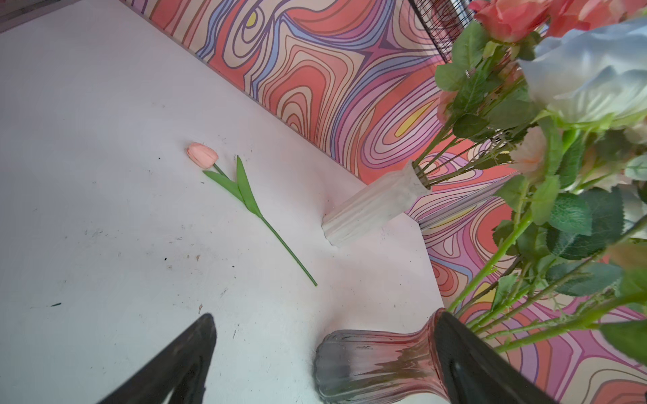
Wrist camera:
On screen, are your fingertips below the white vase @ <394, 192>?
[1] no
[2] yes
[2]
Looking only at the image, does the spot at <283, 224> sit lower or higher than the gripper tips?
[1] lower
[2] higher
[2]
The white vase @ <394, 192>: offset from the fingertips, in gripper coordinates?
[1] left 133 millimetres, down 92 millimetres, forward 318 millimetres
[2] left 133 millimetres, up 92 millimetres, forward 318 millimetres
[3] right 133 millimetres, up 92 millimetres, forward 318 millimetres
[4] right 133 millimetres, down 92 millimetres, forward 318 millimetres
[4]
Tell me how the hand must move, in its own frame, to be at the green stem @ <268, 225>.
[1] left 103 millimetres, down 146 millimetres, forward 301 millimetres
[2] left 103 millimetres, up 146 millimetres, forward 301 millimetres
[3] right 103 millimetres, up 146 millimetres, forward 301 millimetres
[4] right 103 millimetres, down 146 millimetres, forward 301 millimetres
[1]
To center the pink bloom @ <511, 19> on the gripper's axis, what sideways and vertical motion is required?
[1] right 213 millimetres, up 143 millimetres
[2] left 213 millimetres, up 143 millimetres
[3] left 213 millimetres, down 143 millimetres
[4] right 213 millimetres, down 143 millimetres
[1]
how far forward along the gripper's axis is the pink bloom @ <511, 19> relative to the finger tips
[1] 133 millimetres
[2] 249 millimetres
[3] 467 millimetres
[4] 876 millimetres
[2]
